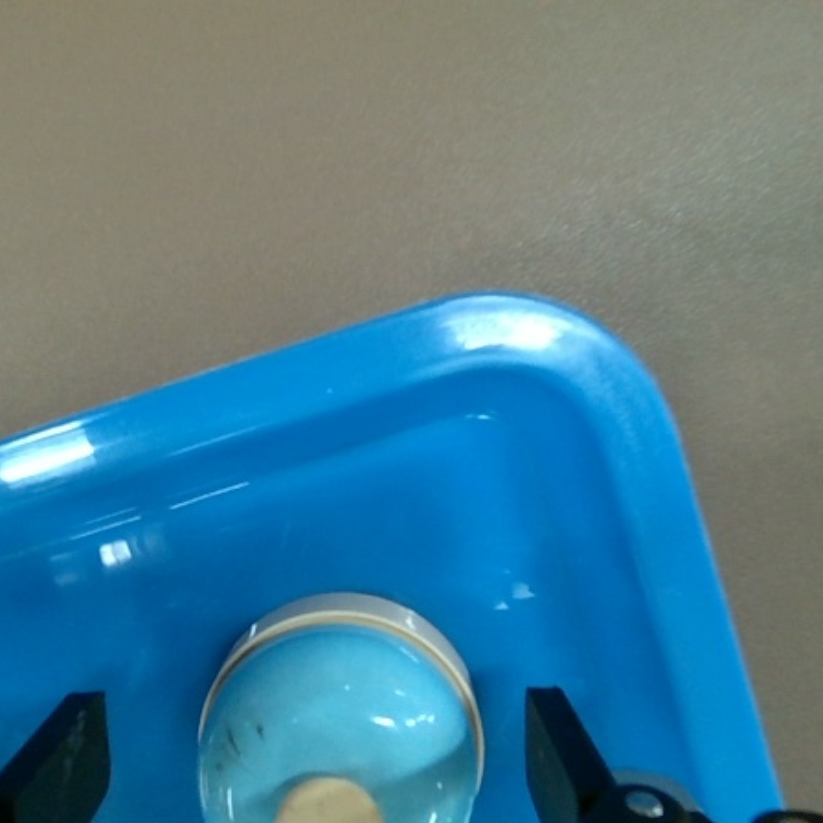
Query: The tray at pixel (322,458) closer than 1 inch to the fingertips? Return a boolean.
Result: False
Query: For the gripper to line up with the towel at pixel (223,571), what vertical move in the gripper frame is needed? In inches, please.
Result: No towel visible
